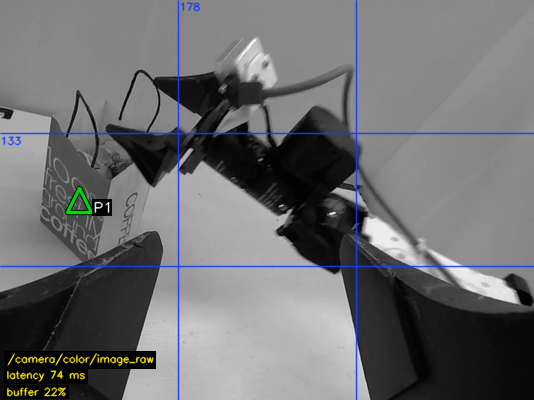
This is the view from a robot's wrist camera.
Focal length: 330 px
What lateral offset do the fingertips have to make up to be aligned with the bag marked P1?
Probably 10.0 inches left.
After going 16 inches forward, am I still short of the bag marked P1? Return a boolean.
False
